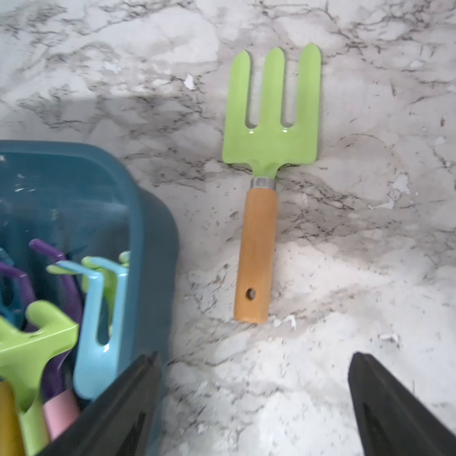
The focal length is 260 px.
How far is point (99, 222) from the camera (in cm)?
21.2
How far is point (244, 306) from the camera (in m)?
0.156
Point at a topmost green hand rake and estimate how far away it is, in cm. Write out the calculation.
Position in the image: (267, 146)
Edge pixels: (259, 322), (276, 48)
Size in the image = sqrt((276 - 259)^2 + (322 - 48)^2) = 275 px
Real size ≈ 18.9 cm
Distance = focal length * real size / size in the image = 260 * 18.9 / 275 = 17.9 cm
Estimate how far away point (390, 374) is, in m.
0.081
